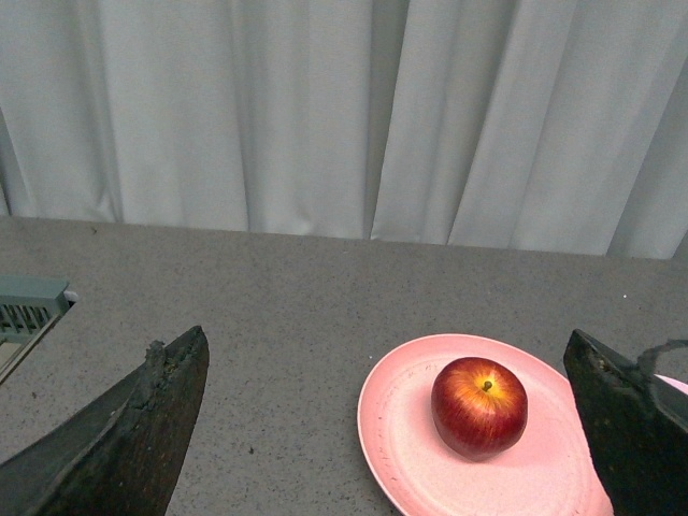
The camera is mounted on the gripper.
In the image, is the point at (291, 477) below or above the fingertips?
Below.

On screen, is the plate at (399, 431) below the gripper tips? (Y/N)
Y.

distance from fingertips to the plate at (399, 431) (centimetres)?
32.4 cm.

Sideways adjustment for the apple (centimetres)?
Right 9.9 cm.

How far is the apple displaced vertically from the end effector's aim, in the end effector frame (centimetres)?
Down 20.4 cm.

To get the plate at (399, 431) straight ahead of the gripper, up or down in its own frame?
Down.

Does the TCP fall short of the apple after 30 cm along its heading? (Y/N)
N.

